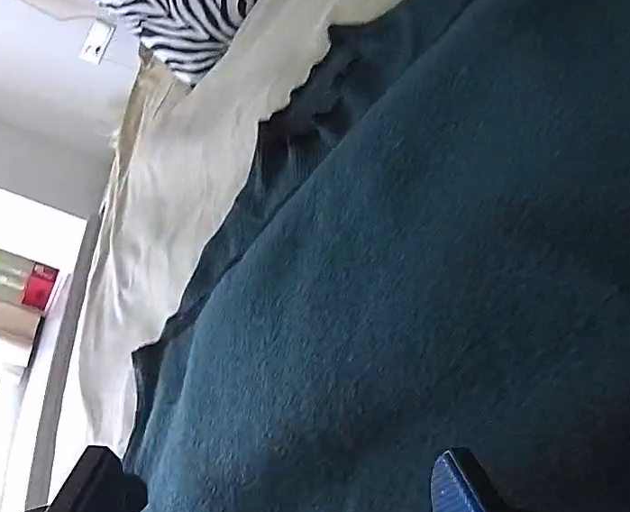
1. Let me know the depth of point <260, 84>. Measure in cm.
About 46.9 cm
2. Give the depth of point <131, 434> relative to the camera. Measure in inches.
About 16.3 in
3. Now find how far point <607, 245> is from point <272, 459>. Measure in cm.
About 15.6 cm
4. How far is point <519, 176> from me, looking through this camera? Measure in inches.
About 6.6 in
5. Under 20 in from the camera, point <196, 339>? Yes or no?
Yes
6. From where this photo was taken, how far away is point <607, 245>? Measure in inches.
About 5.3 in
